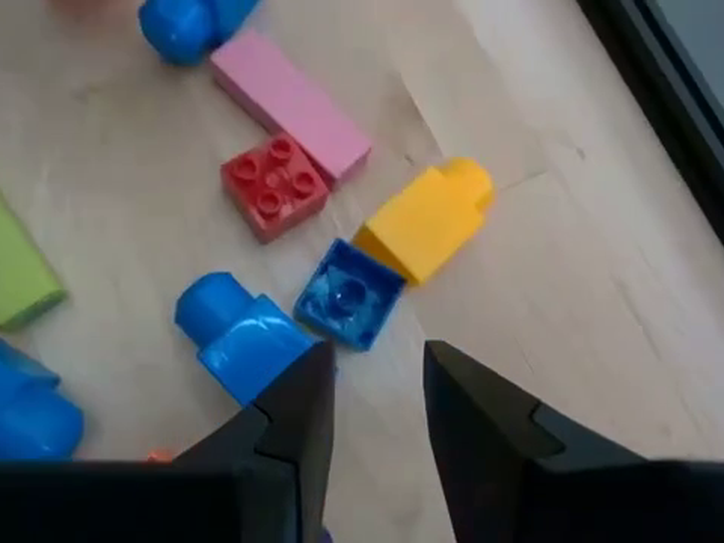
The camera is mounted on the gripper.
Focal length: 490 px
<question>Going straight, would the gripper go more than 1 inch wide of the small blue square brick seen at (353, 288)?</question>
<answer>nope</answer>
<question>Would moving the gripper ahead by 7 inches leave its fingertips short of the small blue square brick seen at (353, 288)?</question>
<answer>nope</answer>
